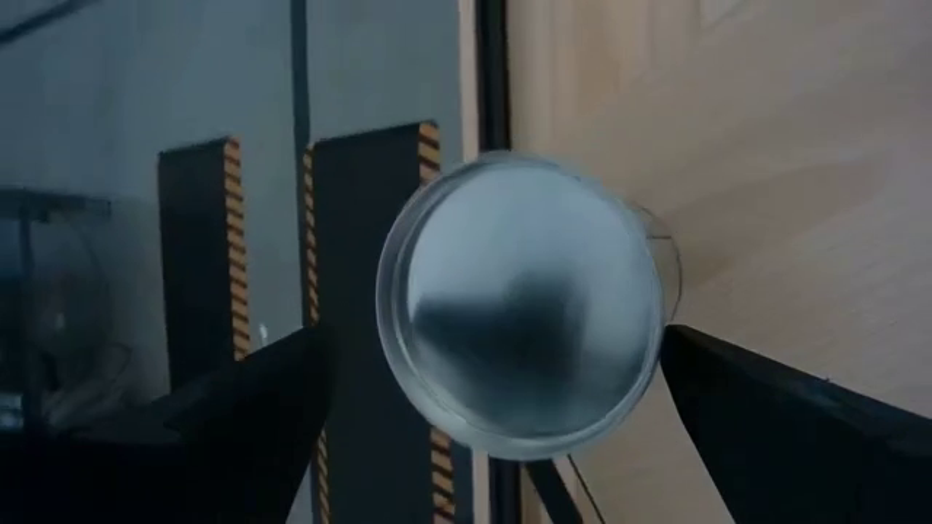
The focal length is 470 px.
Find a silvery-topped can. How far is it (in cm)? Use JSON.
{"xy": [522, 315], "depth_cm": 10.6}
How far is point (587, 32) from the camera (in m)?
0.331
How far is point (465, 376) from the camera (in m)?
0.109
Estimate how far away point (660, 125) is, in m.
0.178
